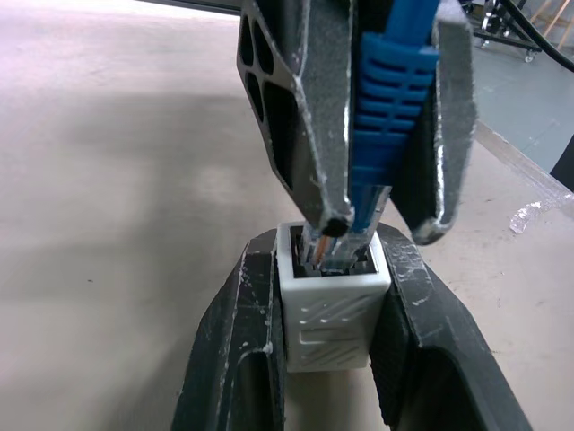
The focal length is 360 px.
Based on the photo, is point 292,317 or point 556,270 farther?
point 556,270

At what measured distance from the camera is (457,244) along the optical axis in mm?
128

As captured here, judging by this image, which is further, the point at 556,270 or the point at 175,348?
the point at 556,270

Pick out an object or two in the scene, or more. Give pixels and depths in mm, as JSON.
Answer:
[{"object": "white coupler", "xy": [329, 308], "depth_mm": 70}]

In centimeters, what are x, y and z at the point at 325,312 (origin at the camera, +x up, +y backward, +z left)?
(-1.9, -7.1, -0.8)

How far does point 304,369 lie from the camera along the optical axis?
82 mm

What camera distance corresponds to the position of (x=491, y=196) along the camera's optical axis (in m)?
0.154

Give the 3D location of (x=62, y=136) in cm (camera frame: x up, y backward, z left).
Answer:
(3.1, -13.7, 8.8)

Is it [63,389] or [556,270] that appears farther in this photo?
[556,270]

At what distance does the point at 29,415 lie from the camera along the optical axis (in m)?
0.069

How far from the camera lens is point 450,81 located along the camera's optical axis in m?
0.060

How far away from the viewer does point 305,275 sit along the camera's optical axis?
0.243 feet

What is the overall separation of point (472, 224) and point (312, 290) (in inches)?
3.83

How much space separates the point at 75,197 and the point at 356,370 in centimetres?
10.0

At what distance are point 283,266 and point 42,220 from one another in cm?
8.1

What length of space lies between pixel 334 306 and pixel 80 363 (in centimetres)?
5.8

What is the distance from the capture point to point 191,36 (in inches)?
9.46

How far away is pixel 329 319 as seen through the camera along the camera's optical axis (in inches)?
2.84
